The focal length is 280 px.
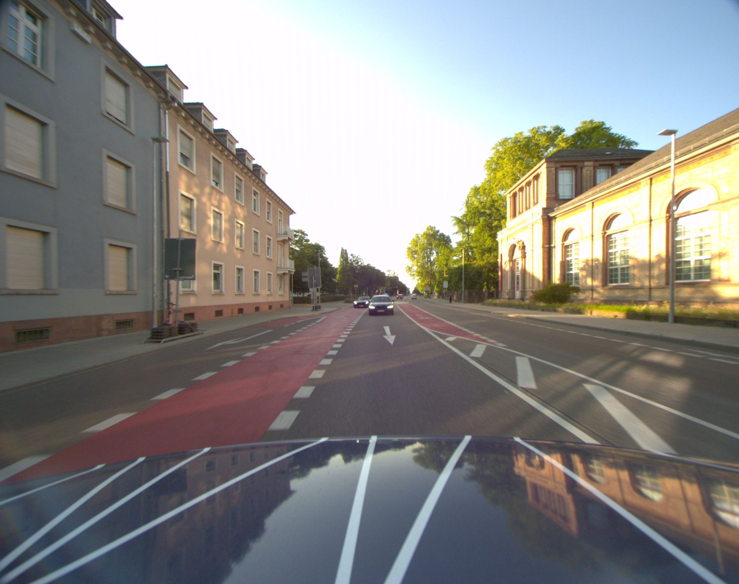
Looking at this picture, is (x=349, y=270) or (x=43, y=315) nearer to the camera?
(x=43, y=315)

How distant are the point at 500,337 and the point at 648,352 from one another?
403 cm

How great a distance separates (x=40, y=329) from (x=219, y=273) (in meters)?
10.2

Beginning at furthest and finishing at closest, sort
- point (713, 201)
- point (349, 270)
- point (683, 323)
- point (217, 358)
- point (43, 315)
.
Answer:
point (349, 270)
point (713, 201)
point (683, 323)
point (43, 315)
point (217, 358)

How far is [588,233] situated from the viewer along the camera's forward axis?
80.7 feet

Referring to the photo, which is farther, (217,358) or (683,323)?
(683,323)

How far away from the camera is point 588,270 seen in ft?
80.3

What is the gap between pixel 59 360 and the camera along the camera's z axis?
777 cm

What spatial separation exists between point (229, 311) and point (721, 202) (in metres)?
30.1

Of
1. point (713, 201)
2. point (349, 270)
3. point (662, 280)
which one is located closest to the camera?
point (713, 201)

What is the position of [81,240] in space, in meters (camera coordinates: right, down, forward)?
(-10.07, -1.80, 9.96)

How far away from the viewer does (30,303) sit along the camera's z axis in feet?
27.8

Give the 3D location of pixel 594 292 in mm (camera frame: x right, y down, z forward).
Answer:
(19635, 25, 23875)

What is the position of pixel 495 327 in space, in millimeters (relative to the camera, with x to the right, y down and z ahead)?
(6232, 1757, 13521)

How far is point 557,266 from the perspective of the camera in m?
28.7

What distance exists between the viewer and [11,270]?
8.23 meters

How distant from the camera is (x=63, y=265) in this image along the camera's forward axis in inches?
368

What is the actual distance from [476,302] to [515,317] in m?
23.1

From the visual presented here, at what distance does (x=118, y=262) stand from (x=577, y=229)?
33626mm

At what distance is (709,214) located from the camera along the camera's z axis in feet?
51.5

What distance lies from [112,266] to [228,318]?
8.40 metres

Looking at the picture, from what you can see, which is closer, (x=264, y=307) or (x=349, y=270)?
(x=264, y=307)

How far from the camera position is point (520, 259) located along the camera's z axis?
35.9 m
